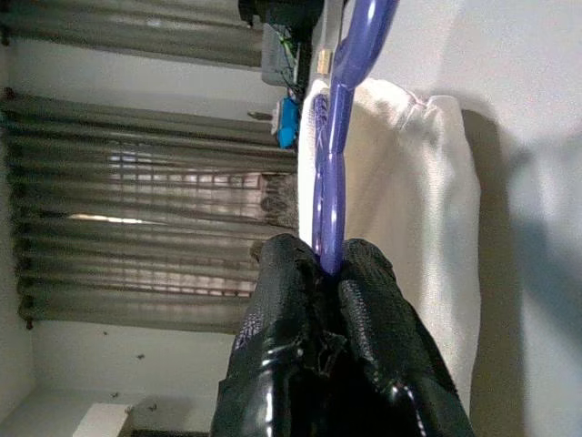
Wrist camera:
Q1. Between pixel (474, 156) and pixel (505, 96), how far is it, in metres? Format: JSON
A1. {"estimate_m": 0.026}

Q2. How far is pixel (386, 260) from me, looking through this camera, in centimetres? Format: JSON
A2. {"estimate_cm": 8.2}

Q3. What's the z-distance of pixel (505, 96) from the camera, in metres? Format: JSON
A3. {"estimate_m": 0.146}

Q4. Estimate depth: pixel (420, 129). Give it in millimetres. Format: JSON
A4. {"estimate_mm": 164}

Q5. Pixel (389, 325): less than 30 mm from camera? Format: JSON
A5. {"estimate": false}

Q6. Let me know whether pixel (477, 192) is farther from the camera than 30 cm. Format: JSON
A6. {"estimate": false}

